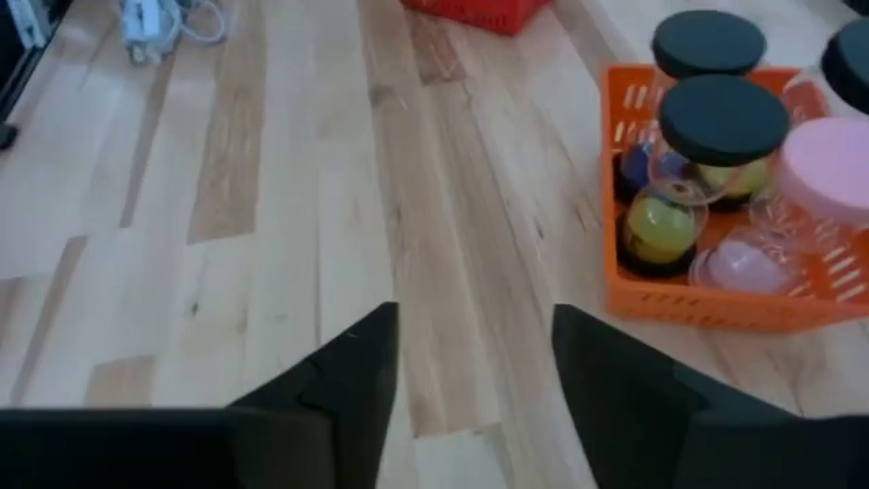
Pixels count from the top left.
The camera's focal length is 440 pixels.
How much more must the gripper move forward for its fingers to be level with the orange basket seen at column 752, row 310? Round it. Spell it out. Eight centimetres.
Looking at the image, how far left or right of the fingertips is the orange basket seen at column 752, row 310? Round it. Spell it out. Thirteen centimetres to the right.
